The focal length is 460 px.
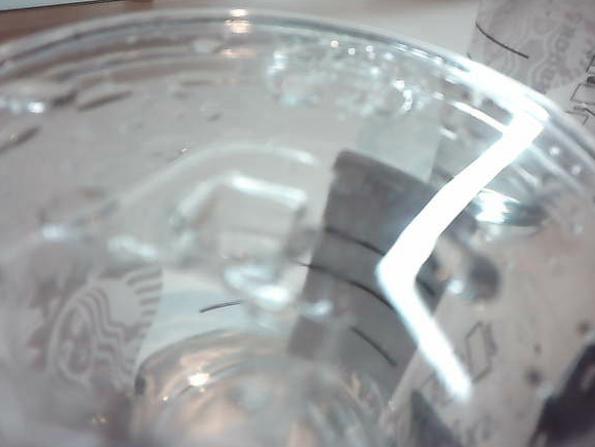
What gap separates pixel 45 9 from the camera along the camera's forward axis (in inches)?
13.95

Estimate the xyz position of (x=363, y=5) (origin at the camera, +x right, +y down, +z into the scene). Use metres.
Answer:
(0.070, -0.230, 0.494)

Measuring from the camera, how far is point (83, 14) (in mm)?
357

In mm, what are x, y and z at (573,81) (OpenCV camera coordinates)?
(104, -53, 173)

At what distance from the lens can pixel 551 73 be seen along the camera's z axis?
0.572 ft

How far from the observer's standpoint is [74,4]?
0.368m

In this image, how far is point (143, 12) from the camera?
37.7cm

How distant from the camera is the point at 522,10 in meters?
0.172

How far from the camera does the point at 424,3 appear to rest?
0.540 m

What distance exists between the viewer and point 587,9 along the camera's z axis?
15.7cm

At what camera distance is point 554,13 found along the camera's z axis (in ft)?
0.539

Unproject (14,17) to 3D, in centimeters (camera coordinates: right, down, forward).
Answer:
(-19.7, -14.4, 33.4)

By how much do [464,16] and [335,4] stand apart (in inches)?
6.09
